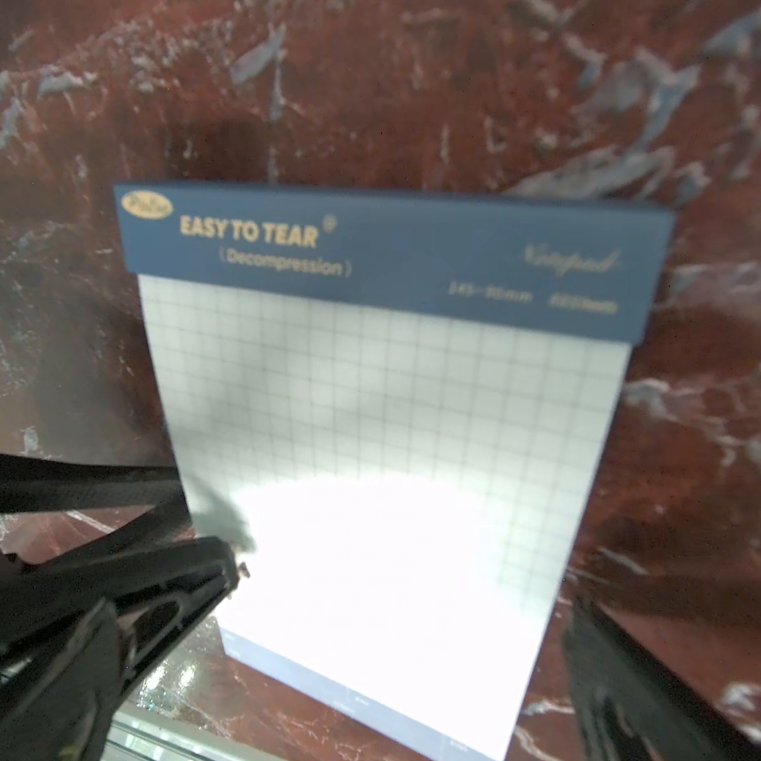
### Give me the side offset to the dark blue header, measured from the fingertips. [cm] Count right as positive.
+1.4

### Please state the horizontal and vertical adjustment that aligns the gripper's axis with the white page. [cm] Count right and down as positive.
(+1.0, -3.8)

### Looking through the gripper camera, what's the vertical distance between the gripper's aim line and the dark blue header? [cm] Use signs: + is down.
-7.0

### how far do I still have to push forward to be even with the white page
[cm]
0.8

